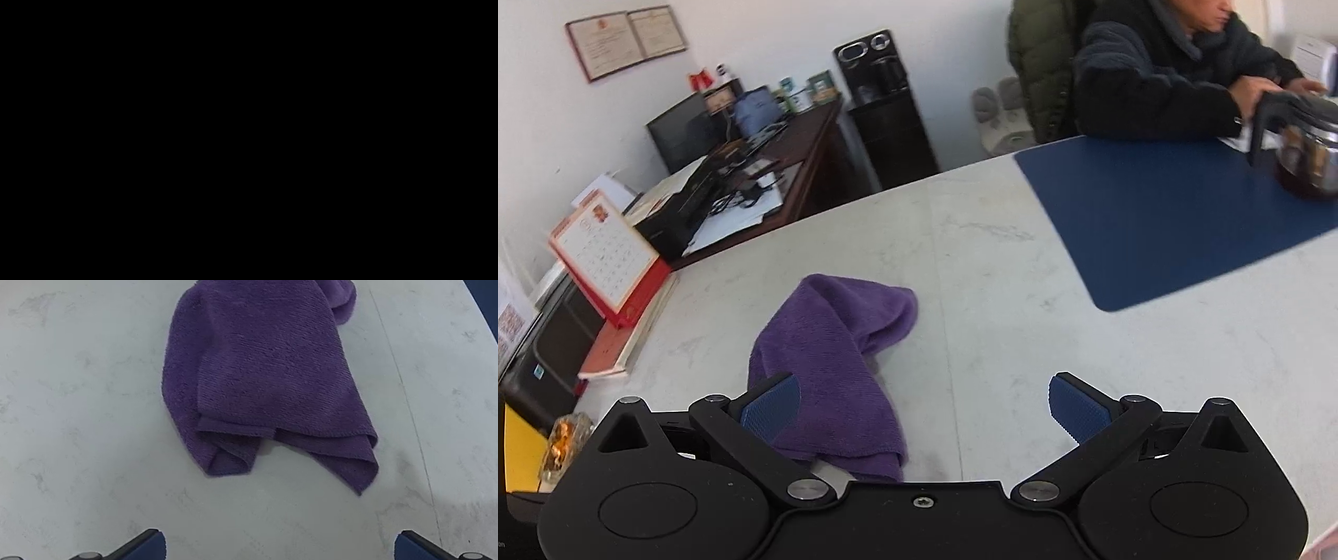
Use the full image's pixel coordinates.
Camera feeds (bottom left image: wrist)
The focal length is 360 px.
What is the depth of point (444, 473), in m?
0.290
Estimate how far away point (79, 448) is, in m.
0.276
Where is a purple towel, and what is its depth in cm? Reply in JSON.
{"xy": [268, 356], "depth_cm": 26.2}
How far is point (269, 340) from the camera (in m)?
0.261
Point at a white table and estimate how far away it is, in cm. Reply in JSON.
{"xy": [56, 351], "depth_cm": 31.7}
